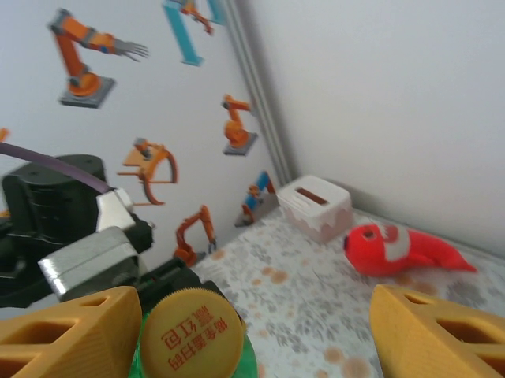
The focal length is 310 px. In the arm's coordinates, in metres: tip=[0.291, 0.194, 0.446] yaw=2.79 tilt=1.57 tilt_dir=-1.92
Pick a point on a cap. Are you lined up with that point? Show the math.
Cap: at (189, 331)
Spot straight below the gripper: below the image
Gap right in the image ≈ -0.018 m
Gap up in the image ≈ -0.008 m (measured in the arm's xy plane; from this camera angle, the point appears above the landing spot)
Image right, in the arm's axes = (cos(yaw), sin(yaw)) = (cos(2.79), sin(2.79)) = (-0.939, 0.344)
Image up, in the arm's axes = (-sin(yaw), cos(yaw)) = (-0.344, -0.939)
Move = gap right × image right + gap up × image up = -0.018 × (-0.939, 0.344) + (-0.008) × (-0.344, -0.939) = (0.020, 0.001) m
Goal = tip + move = (0.291, 0.194) + (0.020, 0.001) = (0.311, 0.195) m
Distance to move = √(0.020² + 0.001²) = 0.02002 m
Lined up (within 0.02 m)? 0.02002 ≥ 0.02, so no
